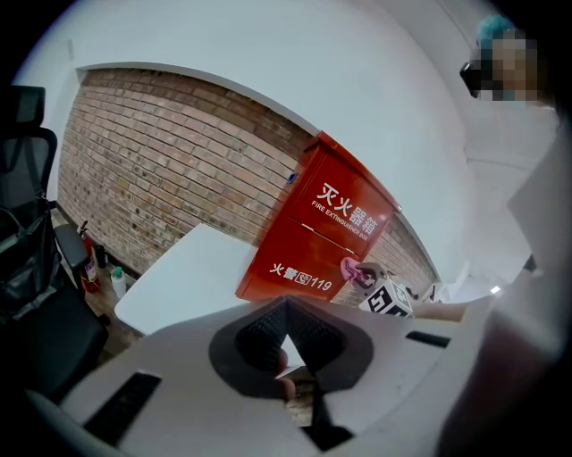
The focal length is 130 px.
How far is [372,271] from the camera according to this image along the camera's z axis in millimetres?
319

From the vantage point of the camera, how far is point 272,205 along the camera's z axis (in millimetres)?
736

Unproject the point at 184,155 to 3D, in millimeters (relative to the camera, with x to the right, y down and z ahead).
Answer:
(-525, -386, 558)

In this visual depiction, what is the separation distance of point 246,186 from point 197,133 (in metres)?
0.389

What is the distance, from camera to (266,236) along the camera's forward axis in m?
0.338

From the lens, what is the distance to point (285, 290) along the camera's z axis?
404mm

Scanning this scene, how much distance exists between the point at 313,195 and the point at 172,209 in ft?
2.547

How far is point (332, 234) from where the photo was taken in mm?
363

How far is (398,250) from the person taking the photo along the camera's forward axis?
106.9 cm

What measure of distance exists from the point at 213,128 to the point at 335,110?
0.602 meters

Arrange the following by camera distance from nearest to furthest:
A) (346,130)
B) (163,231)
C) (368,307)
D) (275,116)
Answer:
(368,307) < (346,130) < (275,116) < (163,231)

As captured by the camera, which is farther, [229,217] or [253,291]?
[229,217]

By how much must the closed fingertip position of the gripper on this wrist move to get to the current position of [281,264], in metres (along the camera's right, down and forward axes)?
(-0.017, 0.046, 0.261)

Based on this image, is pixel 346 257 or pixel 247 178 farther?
pixel 247 178

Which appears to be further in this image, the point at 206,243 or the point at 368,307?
the point at 206,243

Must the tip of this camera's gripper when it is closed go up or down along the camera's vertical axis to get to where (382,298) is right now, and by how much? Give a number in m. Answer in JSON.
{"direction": "down", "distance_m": 0.085}

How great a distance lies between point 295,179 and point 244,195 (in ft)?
1.426

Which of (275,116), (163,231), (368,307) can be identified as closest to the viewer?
(368,307)

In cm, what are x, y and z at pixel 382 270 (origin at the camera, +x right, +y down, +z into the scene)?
(24.1, 10.1, 28.4)

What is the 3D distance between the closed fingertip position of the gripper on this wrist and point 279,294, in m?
0.334

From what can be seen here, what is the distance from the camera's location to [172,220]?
656mm

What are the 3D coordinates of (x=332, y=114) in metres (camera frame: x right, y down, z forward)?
(0.220, -0.531, 0.493)

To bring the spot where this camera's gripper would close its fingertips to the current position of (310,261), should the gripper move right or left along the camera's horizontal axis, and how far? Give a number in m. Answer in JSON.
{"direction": "right", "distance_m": 0.066}

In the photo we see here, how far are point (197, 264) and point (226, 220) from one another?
340 mm

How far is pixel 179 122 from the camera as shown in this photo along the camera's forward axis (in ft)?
1.598

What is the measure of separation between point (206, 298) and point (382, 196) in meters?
0.597

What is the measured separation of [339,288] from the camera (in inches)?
17.44
